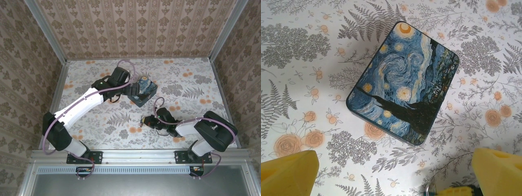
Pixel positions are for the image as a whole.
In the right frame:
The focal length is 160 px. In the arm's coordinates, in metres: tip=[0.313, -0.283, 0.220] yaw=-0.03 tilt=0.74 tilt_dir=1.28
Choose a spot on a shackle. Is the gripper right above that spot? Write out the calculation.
Shackle: pixel (430, 189)
Where the gripper would land: (369, 145)
Error right in the picture ~ 0.111 m
Error up in the picture ~ -0.079 m
Picture right, in the arm's axes = (cos(yaw), sin(yaw)) = (cos(-0.03), sin(-0.03)) = (1.000, -0.030)
Picture up, in the arm's axes = (-sin(yaw), cos(yaw)) = (0.030, 1.000)
Move = error right * picture right + error up * picture up = 0.111 * (1.000, -0.030) + (-0.079) * (0.030, 1.000) = (0.109, -0.082) m
New position = tip + move = (0.313, -0.283) + (0.109, -0.082) = (0.422, -0.365) m
Distance to move = sqrt(0.109**2 + (-0.082)**2) = 0.136 m
Lined up (within 0.02 m)? 0.136 >= 0.02, so no
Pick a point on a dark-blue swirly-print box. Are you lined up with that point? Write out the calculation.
Dark-blue swirly-print box: pixel (403, 83)
Where the gripper would land: (369, 145)
Error right in the picture ~ 0.043 m
Error up in the picture ~ 0.092 m
Picture right, in the arm's axes = (cos(yaw), sin(yaw)) = (cos(-0.03), sin(-0.03)) = (1.000, -0.030)
Picture up, in the arm's axes = (-sin(yaw), cos(yaw)) = (0.030, 1.000)
Move = error right * picture right + error up * picture up = 0.043 * (1.000, -0.030) + 0.092 * (0.030, 1.000) = (0.046, 0.091) m
New position = tip + move = (0.313, -0.283) + (0.046, 0.091) = (0.359, -0.192) m
Distance to move = sqrt(0.046**2 + 0.091**2) = 0.102 m
Lined up (within 0.02 m)? 0.102 >= 0.02, so no
